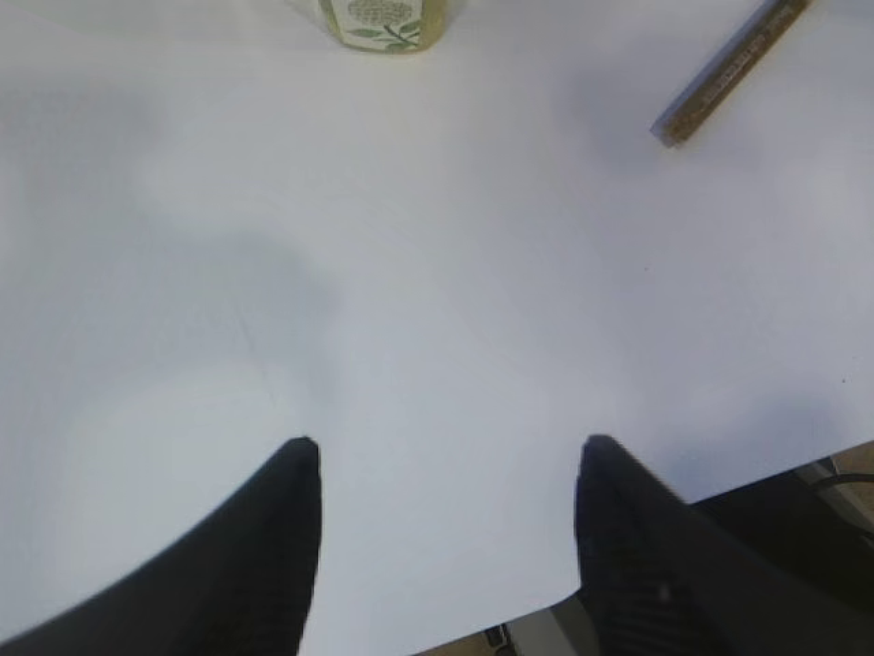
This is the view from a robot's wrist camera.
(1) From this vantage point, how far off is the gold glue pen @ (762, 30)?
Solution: Looking through the camera, the gold glue pen @ (762, 30) is about 0.334 m away.
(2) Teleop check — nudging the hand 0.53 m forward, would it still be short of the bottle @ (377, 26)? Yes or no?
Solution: No.
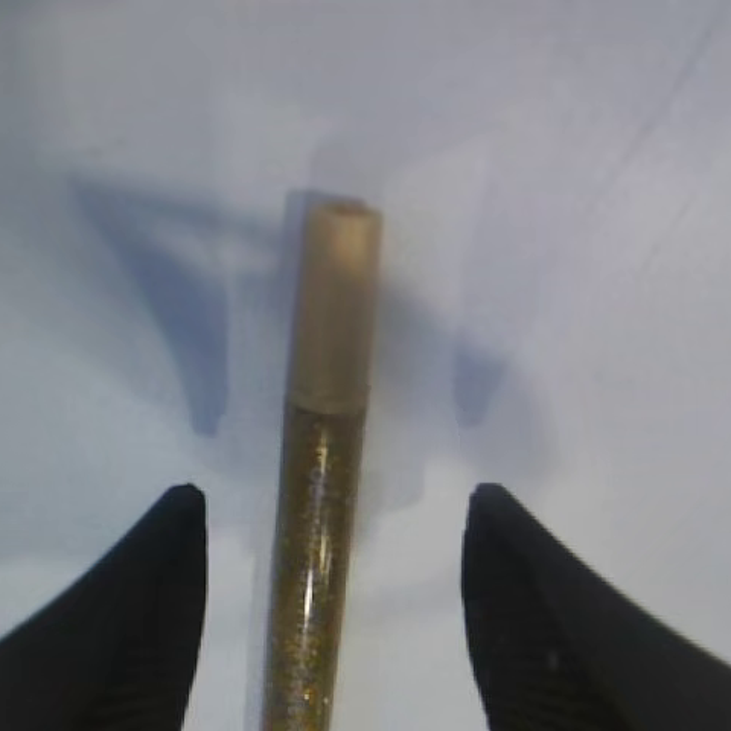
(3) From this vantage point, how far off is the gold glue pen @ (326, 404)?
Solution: Looking through the camera, the gold glue pen @ (326, 404) is about 0.119 m away.
